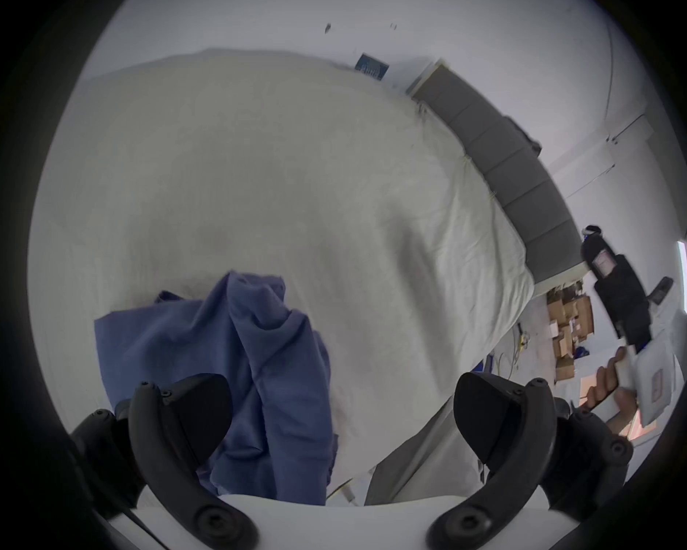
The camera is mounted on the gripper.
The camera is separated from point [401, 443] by 8.4in.
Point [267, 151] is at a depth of 10.1in.
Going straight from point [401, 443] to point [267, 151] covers 17.8in.
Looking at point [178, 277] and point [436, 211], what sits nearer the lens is point [178, 277].
